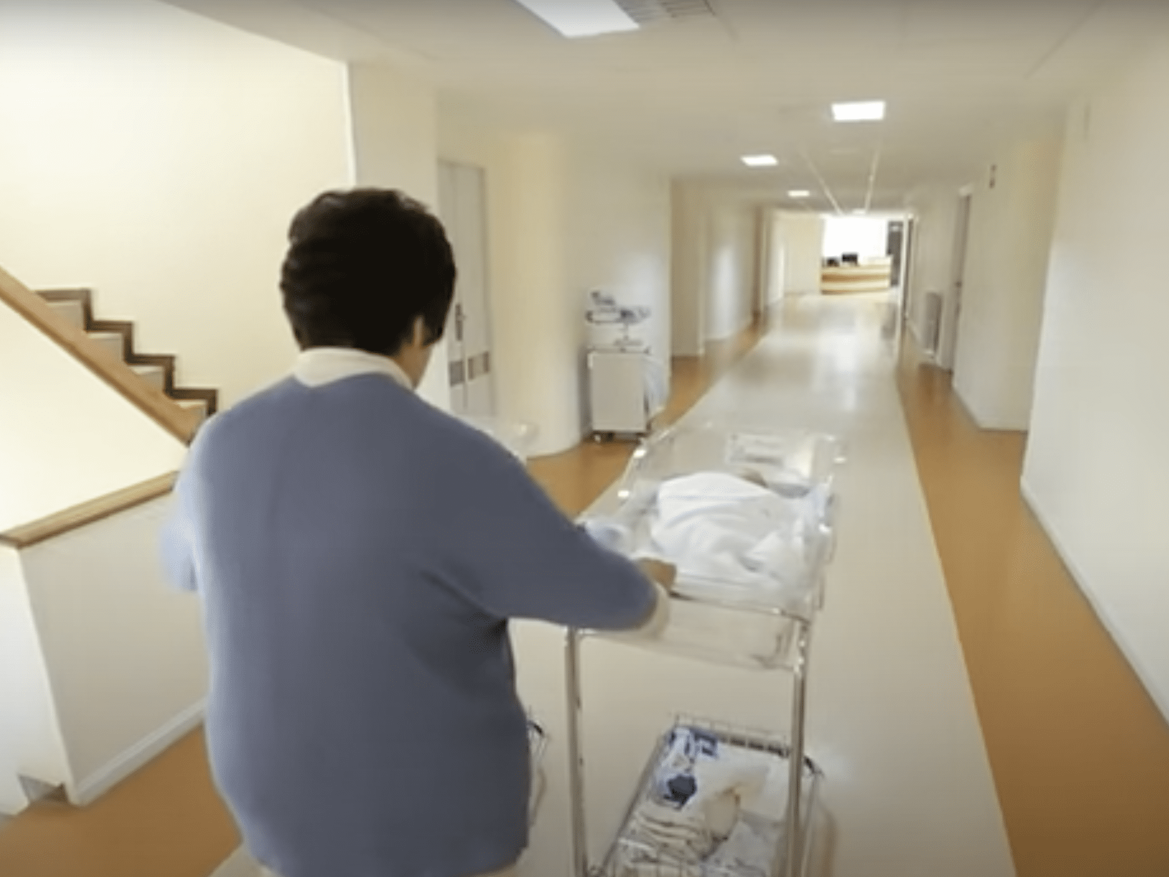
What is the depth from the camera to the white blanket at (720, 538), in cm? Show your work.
Edge pixels: (646, 536), (806, 536)
True size parallel to the image plane ≈ 33.6 cm
Apparent size = 806 − 646 = 160 px
Focal length ≈ 820 px
Depth = focal length × true size / apparent size = 820 × 33.6 / 160 = 172.2 cm
